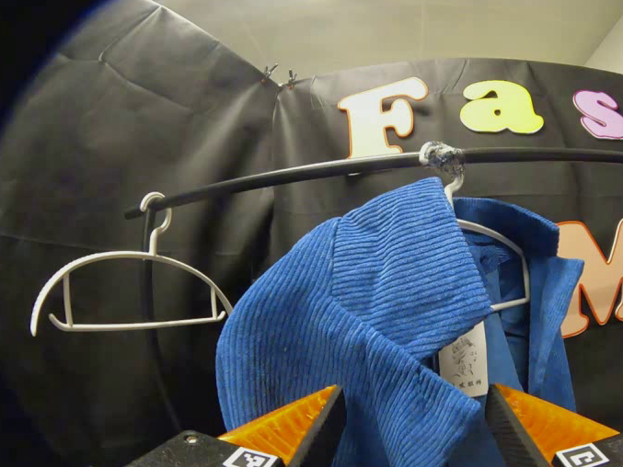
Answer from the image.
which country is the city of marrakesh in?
morocco
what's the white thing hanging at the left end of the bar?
an empty hanger
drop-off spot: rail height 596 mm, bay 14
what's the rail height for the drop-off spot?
596 mm
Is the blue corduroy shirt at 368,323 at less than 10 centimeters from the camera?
no
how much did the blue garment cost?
can't tell the price from the photo.
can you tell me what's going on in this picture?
a robot gripper with orange fingers is by a blue ribbed garment hanging on a dark rail, with colorful letters on a black backdrop behind it.
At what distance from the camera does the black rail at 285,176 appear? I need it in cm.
~30.1 centimeters
